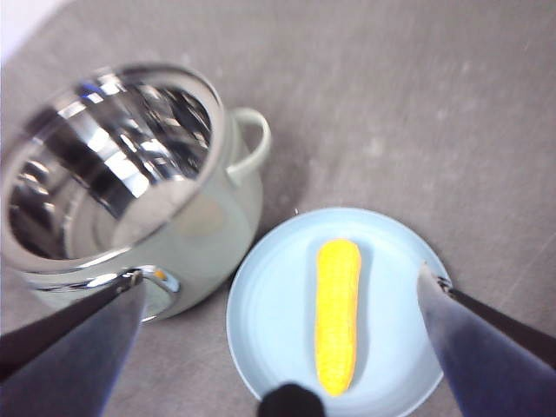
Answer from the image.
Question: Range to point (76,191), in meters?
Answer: 0.416

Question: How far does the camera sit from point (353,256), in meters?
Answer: 0.350

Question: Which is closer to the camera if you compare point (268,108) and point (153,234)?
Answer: point (153,234)

